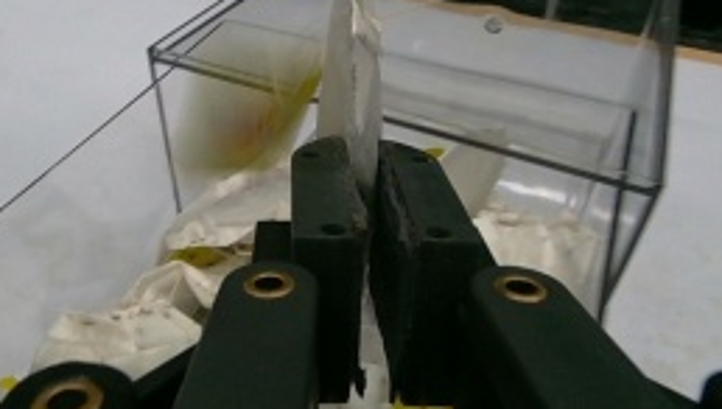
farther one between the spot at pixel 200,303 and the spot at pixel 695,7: The spot at pixel 695,7.
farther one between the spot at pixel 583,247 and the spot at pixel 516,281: The spot at pixel 583,247.
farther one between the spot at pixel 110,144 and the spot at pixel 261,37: The spot at pixel 261,37.
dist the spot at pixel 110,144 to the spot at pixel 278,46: 4 inches.
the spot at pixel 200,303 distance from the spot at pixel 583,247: 5 inches.
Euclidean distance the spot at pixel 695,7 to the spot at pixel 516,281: 83 inches.
